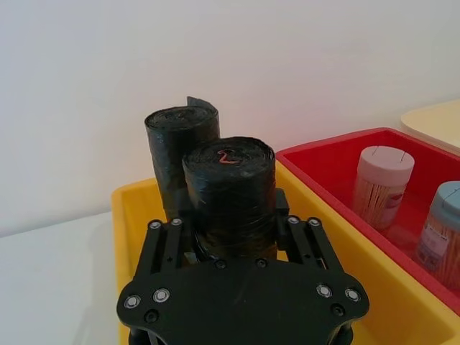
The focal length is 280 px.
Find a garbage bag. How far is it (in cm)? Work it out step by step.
Position in the image: (230, 183)
Endpoints: (190, 197), (275, 197)
Apparent span = 275 − 190 = 85 px
Physical span ≈ 4.5 cm
Distance = focal length × physical span / apparent span = 280 × 4.5 / 85 = 14.8 cm
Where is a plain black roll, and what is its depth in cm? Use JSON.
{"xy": [179, 141], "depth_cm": 18.3}
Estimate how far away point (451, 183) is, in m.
0.248
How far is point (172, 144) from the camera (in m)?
0.184
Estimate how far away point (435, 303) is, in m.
0.174
